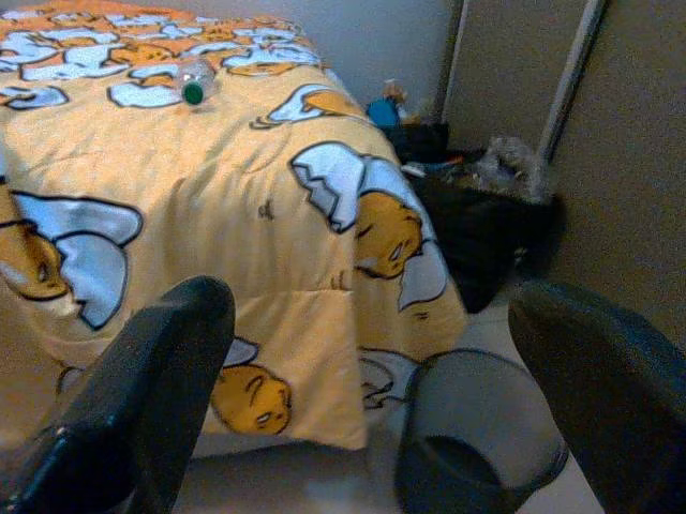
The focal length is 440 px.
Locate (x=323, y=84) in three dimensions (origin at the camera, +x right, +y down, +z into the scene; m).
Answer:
(-0.028, -0.262, 0.665)

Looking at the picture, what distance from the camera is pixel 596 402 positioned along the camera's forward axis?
7.5 cm

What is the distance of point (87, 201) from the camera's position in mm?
440

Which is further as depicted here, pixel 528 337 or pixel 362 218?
pixel 362 218

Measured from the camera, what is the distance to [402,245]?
0.527m

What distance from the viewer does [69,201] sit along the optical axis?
1.436 feet

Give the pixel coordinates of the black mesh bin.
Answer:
(482, 449)

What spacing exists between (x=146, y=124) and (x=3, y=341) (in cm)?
28.8

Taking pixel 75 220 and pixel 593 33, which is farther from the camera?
pixel 593 33

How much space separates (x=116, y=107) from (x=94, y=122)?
0.049m

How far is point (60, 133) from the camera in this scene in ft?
1.609

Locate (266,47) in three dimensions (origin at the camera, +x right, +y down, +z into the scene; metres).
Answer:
(-0.152, -0.417, 0.867)

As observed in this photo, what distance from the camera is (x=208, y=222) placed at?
1.519 feet

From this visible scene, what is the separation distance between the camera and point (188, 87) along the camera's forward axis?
1.764ft

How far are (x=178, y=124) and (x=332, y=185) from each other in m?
0.209

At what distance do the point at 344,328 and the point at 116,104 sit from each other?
41.7 centimetres

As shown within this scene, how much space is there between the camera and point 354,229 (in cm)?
48.1

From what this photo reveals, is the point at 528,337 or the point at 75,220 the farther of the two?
the point at 75,220
